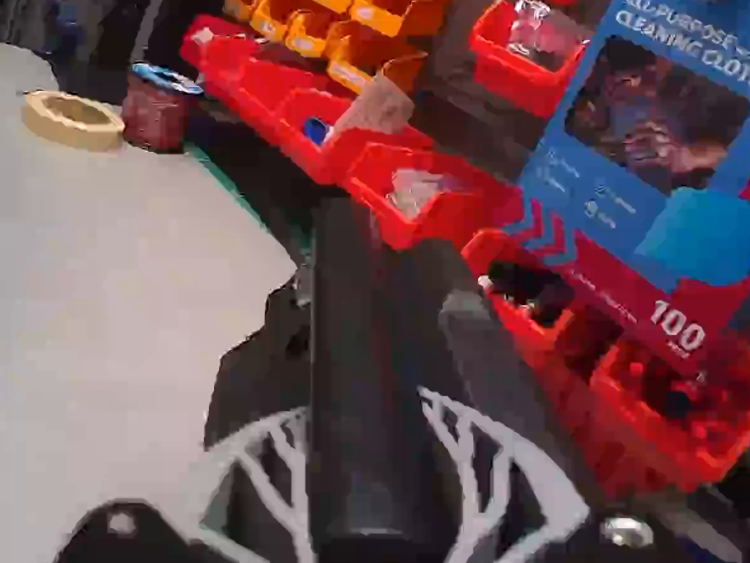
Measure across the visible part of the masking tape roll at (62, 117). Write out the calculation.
Real size ≈ 11.3 cm
Edge pixels: (22, 107), (123, 134)
Size in the image = √((123 - 22)² + (134 - 107)²) = 105 px
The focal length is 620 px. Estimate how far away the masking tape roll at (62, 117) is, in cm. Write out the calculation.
Depth = focal length · real size / size in the image = 620 · 11.3 / 105 = 66.7 cm
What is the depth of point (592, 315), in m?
0.435
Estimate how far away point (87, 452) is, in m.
0.324
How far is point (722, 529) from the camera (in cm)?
52.2
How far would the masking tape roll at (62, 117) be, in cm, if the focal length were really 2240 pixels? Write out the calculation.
Depth = focal length · real size / size in the image = 2240 · 11.3 / 105 = 241.1 cm
